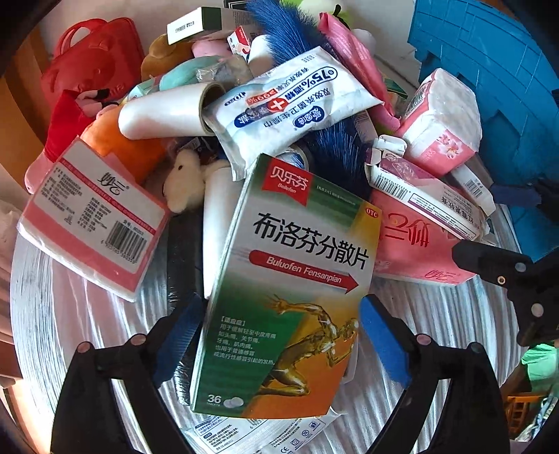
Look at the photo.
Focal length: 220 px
the spot at (267, 386) range from camera = 3.5 inches
the spot at (370, 221) range from camera = 4.6 inches
the spot at (139, 202) range from camera = 5.4 inches
the spot at (298, 130) range from camera = 4.5 inches
